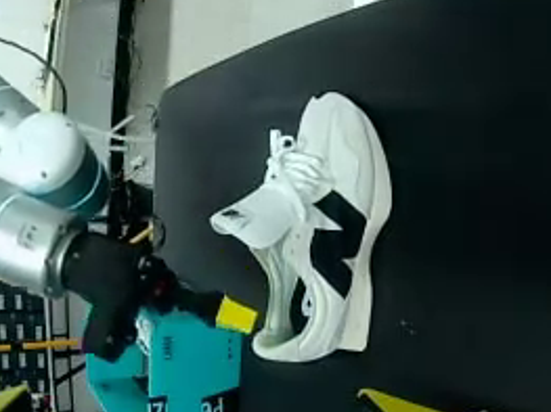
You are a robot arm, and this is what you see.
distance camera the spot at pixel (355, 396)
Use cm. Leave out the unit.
47.9
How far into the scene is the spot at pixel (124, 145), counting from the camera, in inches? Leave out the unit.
133.2
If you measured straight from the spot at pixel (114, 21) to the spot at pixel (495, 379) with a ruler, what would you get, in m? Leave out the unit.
3.758
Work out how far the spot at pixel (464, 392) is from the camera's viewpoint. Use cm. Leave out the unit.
36.8
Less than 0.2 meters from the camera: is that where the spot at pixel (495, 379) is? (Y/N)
N
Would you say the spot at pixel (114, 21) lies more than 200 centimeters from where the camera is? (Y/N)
Y
